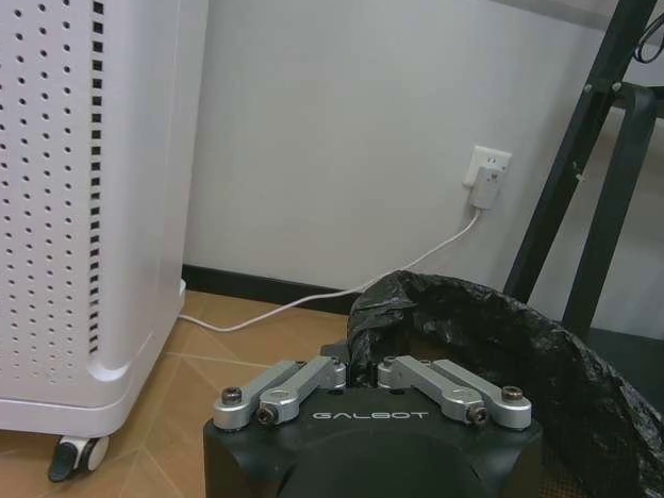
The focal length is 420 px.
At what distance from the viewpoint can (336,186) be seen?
874 millimetres

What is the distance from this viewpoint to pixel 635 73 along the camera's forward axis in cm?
82.7

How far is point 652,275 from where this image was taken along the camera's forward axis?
1.001 meters

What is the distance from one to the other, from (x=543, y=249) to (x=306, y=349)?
1.659 feet

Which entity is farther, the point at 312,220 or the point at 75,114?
the point at 312,220

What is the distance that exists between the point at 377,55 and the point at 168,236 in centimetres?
51.4

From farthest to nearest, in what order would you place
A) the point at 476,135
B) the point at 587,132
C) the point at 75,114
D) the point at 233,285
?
the point at 233,285, the point at 476,135, the point at 587,132, the point at 75,114

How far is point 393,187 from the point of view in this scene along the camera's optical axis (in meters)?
0.882

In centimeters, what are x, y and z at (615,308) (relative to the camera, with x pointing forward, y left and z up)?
(102.8, -70.9, -14.8)

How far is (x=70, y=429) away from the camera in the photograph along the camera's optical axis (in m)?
0.455

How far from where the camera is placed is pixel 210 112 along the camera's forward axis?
806 mm

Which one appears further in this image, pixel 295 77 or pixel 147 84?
pixel 295 77

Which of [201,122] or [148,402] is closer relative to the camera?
[148,402]

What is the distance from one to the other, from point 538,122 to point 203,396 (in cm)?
81.7

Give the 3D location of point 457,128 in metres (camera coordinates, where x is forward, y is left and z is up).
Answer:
(0.845, -0.253, 0.244)

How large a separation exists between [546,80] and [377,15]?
1.177ft

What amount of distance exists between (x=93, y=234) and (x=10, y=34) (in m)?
0.166

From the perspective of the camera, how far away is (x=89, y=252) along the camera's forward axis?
0.393 metres

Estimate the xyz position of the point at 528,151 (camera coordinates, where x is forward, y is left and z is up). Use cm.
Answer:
(87.1, -41.2, 20.4)

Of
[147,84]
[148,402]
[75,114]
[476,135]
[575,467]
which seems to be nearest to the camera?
[575,467]

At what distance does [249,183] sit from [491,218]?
0.528m

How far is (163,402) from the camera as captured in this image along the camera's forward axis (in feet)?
2.010

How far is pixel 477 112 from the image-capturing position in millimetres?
837
